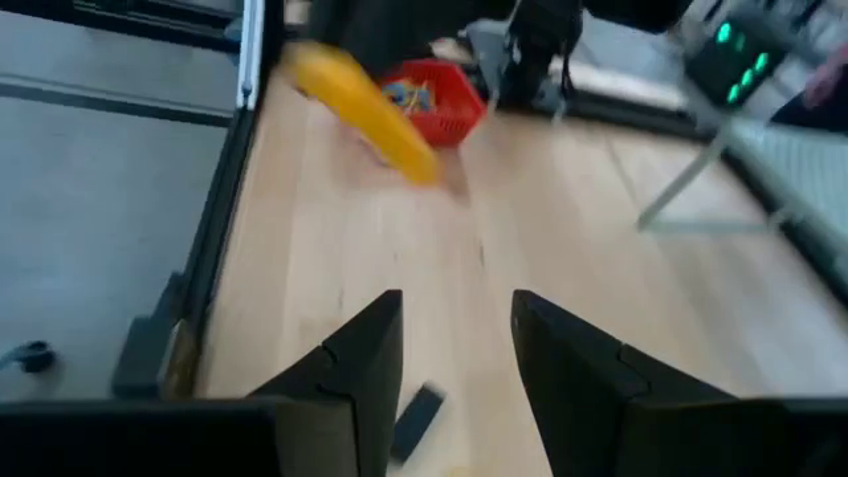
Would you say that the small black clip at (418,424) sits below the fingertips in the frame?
Yes.
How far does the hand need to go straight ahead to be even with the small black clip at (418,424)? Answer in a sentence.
Ignoring sideways offset, the small black clip at (418,424) is ahead of the fingertips along the tool axis by 14.0cm.
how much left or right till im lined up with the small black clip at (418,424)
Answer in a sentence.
The sideways correction needed to align the end effector with the small black clip at (418,424) is 1.4cm to the left.
